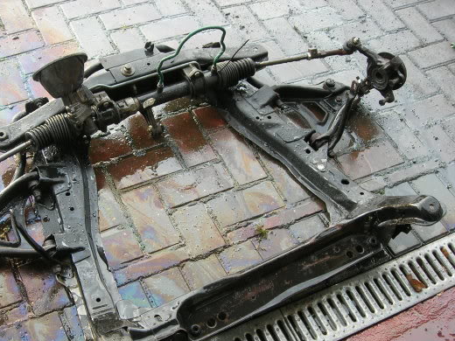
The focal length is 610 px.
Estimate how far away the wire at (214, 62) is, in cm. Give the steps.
Edge pixels: (156, 70), (224, 41)
True span ≈ 19.5 cm
Span in the image = √((224 − 156)² + (70 − 41)²) = 74 px
Depth = focal length × true span ÷ span in the image = 610 × 19.5 ÷ 74 = 160.7 cm
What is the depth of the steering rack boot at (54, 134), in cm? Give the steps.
Edge pixels: (31, 144), (72, 122)
True span ≈ 11.8 cm
Span in the image = √((72 − 31)² + (144 − 122)²) = 47 px
Depth = focal length × true span ÷ span in the image = 610 × 11.8 ÷ 47 = 153.1 cm
